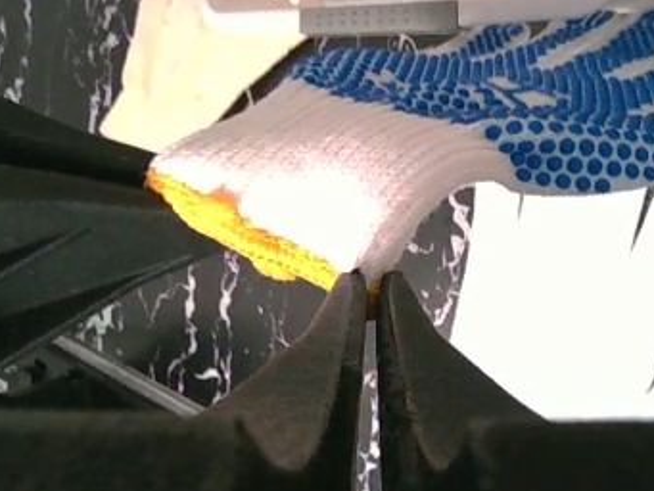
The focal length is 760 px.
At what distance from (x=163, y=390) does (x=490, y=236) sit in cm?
28.2

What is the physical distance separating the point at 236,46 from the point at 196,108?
0.164 feet

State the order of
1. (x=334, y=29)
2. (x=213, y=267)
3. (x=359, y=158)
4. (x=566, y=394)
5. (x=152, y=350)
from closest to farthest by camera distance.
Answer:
(x=359, y=158)
(x=334, y=29)
(x=566, y=394)
(x=213, y=267)
(x=152, y=350)

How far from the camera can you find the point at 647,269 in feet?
1.049

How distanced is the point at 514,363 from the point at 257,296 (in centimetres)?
17.7

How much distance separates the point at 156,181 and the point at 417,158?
0.064 metres

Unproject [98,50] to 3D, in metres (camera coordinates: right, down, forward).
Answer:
(-0.167, -0.144, 0.559)

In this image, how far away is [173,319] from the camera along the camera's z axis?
1.739ft

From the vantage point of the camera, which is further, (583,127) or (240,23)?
(240,23)

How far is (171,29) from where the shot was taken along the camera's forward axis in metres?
0.495

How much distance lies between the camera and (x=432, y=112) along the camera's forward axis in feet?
0.562

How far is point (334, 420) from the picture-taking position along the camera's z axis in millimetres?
78

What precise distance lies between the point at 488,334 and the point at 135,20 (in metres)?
0.334

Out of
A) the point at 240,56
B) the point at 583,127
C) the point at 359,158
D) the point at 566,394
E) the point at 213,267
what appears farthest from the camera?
the point at 213,267

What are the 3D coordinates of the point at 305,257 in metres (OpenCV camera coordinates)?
(-0.004, 0.002, 0.156)

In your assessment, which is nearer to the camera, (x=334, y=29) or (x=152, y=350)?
(x=334, y=29)

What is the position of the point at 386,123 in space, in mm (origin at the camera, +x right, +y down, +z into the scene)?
(13, -26, 160)

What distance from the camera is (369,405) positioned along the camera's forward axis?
8.4 cm

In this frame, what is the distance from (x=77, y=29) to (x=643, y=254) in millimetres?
445

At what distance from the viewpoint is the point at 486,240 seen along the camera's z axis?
0.369 m

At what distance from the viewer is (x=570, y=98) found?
18.5cm

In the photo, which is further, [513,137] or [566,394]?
[566,394]

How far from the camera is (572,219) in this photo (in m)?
0.339
